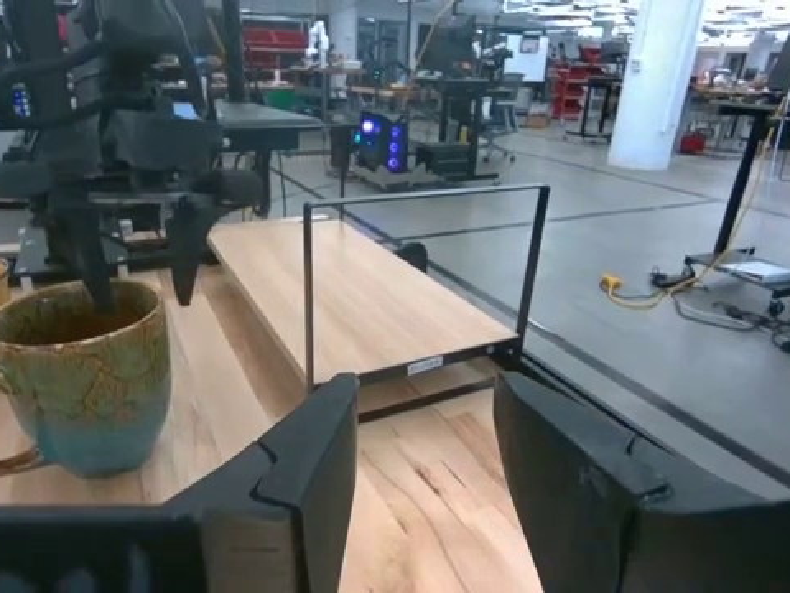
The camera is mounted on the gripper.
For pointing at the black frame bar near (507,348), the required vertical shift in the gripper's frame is down.
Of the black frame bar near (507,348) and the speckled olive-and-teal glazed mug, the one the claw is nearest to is the speckled olive-and-teal glazed mug.
